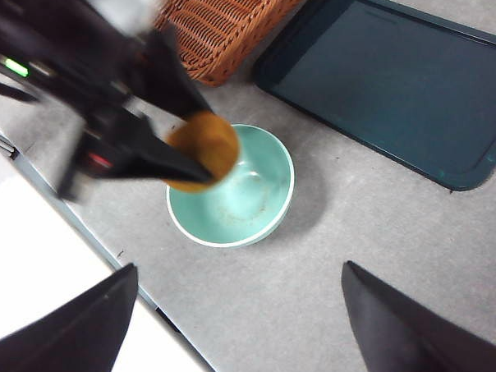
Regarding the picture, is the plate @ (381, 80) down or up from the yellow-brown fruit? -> up
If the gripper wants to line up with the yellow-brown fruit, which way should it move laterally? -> left
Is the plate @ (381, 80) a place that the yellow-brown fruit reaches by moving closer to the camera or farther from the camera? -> farther
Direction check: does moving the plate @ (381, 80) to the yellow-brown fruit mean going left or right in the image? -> left
